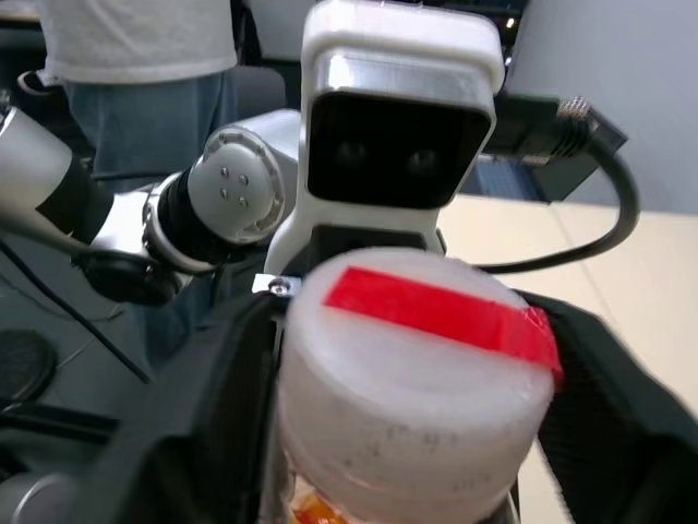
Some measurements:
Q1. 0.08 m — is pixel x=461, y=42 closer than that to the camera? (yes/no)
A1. No.

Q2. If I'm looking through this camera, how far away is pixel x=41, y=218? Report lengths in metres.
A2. 0.26 m.

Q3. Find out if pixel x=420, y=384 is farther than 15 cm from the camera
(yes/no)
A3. No.

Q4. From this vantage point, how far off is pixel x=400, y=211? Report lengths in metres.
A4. 0.13 m.

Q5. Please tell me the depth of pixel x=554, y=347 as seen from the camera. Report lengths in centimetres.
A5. 7 cm.

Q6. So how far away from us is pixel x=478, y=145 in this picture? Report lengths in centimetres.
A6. 10 cm.

